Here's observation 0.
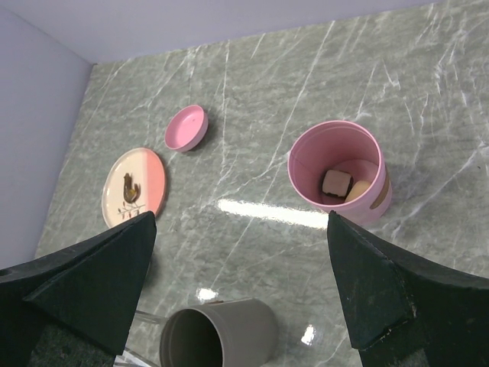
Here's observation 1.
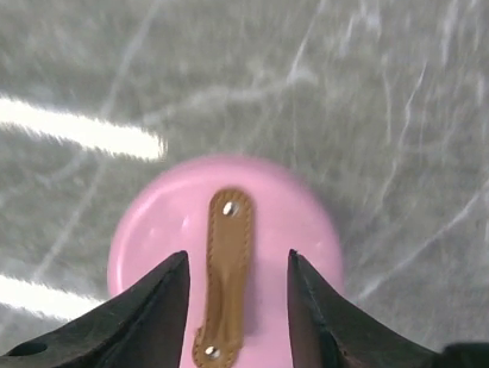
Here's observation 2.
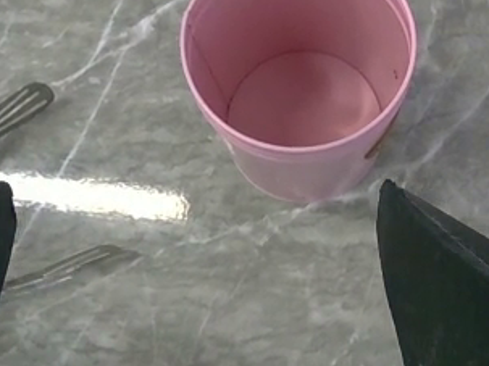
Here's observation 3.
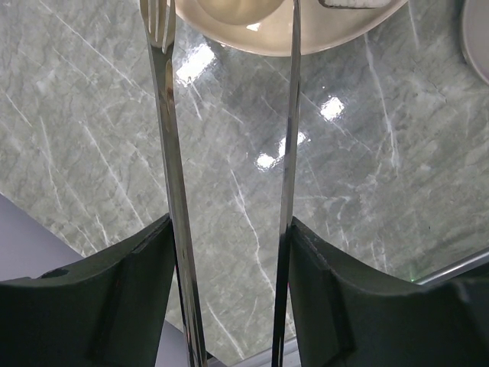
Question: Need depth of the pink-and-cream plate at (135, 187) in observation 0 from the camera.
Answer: Its depth is about 70.8 cm.

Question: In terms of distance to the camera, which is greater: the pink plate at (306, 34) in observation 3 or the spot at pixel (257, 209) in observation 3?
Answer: I'd go with the spot at pixel (257, 209) in observation 3.

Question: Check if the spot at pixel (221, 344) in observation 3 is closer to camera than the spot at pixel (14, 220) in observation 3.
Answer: No.

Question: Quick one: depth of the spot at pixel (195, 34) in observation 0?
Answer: The spot at pixel (195, 34) in observation 0 sits about 71.1 cm away.

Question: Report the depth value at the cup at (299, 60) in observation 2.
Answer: 43.5 cm or so.

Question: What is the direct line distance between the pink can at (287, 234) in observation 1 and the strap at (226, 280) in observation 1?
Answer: About 3.3 cm.

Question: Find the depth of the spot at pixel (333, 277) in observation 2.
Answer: About 41.9 cm.

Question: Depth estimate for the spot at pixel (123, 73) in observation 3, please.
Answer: 23.1 cm from the camera.

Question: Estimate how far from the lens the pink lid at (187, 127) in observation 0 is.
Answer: Looks like 68.0 cm.

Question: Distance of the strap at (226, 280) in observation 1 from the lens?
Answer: I'd say 19.9 cm.

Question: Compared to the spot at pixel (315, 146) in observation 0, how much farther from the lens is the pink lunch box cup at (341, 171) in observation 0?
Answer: Close to 6.2 cm.

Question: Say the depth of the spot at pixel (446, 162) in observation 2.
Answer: I'd say 42.2 cm.

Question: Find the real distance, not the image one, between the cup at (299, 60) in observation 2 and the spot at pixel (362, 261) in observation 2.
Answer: Close to 14.1 cm.

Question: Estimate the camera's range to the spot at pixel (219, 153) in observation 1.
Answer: Roughly 36.7 cm.

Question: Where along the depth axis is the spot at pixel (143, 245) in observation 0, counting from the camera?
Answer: 13.4 cm from the camera.

